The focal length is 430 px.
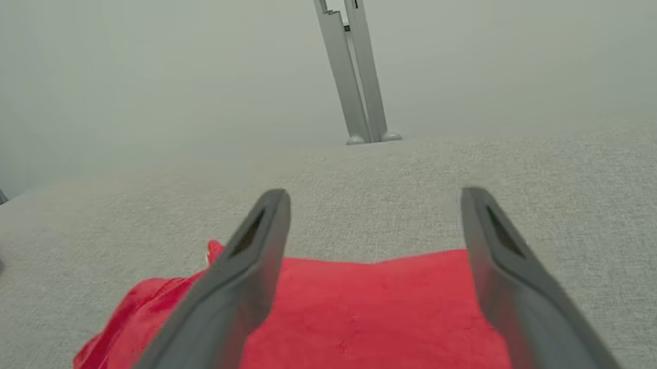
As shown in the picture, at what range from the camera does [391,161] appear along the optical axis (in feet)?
1.40

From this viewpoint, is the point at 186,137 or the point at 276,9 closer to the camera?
the point at 276,9

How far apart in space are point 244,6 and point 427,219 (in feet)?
1.92

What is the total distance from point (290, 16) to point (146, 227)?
0.47 metres

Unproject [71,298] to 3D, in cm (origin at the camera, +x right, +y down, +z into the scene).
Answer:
(-20.6, 9.2, 36.1)

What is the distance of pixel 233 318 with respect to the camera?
0.257 feet

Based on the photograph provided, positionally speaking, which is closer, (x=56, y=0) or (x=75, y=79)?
(x=56, y=0)

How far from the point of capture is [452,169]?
38.3cm

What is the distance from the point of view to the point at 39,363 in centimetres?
31.0

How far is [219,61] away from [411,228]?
0.63 metres

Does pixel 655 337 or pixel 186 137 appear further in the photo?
pixel 186 137

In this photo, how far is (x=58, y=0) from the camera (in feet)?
2.74

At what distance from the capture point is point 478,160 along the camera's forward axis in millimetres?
387

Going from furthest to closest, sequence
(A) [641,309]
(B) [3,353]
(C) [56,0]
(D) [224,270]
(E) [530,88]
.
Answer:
(C) [56,0], (E) [530,88], (B) [3,353], (A) [641,309], (D) [224,270]

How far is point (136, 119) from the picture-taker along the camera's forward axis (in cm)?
94.6

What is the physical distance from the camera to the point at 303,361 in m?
0.20

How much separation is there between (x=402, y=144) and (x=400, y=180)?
0.290 feet

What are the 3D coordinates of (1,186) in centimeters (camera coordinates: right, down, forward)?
(-87.0, 0.5, 118.6)

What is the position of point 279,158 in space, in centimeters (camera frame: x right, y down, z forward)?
(-5.6, -3.0, 50.7)

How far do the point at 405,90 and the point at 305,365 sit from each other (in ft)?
2.07

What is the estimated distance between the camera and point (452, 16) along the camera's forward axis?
0.67 metres

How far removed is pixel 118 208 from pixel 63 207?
0.10 meters

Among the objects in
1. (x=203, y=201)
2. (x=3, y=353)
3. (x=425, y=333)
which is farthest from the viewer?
(x=203, y=201)
